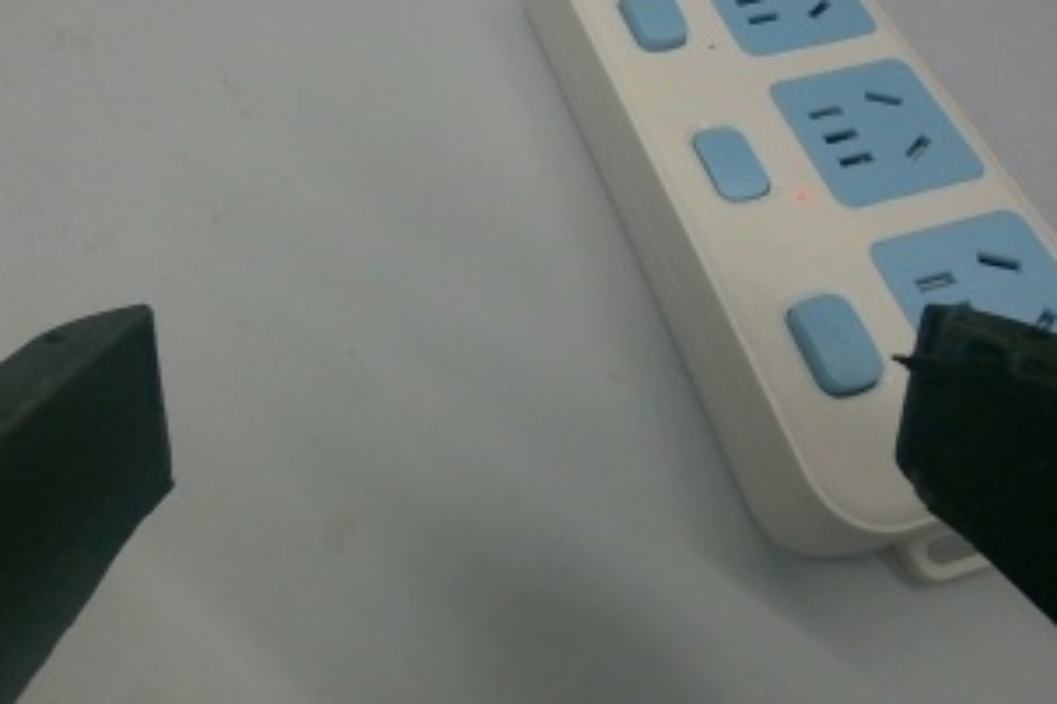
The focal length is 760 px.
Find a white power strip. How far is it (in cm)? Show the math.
Pixel: (754, 197)
Opposite edges: (661, 311), (946, 96)
Apparent size = √((946 - 661)² + (311 - 96)²) = 357 px
True size ≈ 7.7 cm
Depth = focal length × true size / apparent size = 760 × 7.7 / 357 = 16.4 cm
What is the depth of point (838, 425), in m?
0.128
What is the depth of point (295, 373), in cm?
16.2
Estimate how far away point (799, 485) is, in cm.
12.6
